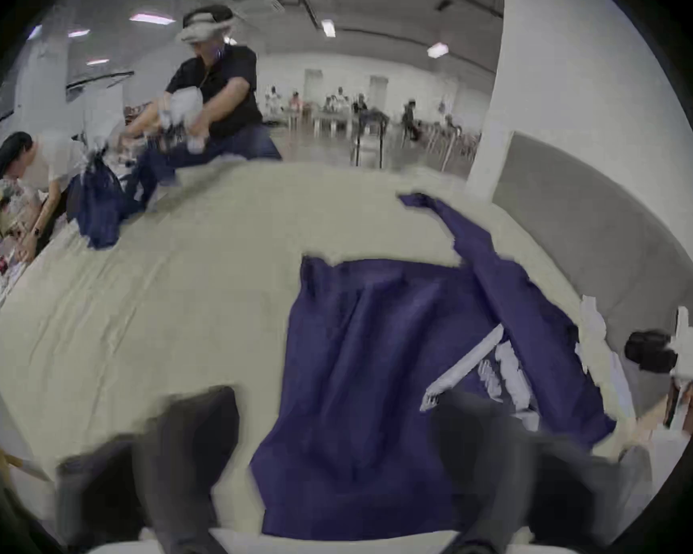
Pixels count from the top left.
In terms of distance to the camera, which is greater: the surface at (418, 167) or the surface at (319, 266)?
the surface at (418, 167)
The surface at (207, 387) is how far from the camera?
20.0 centimetres
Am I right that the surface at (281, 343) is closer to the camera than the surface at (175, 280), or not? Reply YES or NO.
YES
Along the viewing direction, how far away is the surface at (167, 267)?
33.2 centimetres
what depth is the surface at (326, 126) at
632.1 centimetres
